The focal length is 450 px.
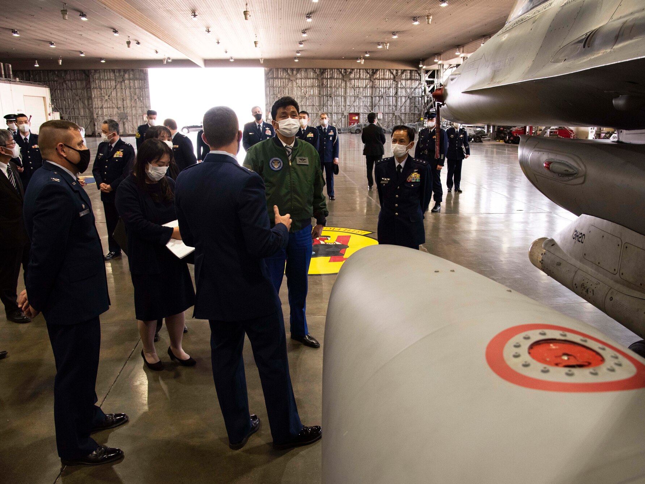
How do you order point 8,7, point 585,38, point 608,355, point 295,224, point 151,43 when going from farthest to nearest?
point 151,43
point 8,7
point 295,224
point 585,38
point 608,355

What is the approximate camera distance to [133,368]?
3801 millimetres

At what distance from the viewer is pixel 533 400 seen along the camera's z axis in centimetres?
106

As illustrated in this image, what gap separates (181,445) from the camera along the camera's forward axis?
2.85 metres

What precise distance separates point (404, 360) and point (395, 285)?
55 cm

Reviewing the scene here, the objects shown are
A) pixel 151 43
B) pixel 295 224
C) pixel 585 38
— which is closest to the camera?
pixel 585 38

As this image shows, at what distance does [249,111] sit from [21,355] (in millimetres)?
42111

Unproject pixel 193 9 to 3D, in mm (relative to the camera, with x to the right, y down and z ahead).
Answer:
(-6621, -11936, 23057)

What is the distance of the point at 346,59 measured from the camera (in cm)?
4301

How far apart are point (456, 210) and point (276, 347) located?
8271 millimetres

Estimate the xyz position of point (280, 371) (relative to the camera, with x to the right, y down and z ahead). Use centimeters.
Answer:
(-25, 75, 262)

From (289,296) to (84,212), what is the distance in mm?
1931

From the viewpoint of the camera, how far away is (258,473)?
258 centimetres

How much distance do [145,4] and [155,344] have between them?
76.9 ft

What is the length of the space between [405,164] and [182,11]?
2346 centimetres

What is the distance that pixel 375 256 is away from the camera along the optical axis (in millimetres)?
2399

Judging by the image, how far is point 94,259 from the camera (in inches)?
103

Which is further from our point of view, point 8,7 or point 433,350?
point 8,7

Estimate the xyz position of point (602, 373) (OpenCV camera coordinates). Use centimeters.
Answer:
(70, 33, 112)

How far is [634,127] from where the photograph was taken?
9.88ft

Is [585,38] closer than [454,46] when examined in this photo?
Yes

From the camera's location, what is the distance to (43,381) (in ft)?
11.9

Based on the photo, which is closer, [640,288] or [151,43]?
[640,288]
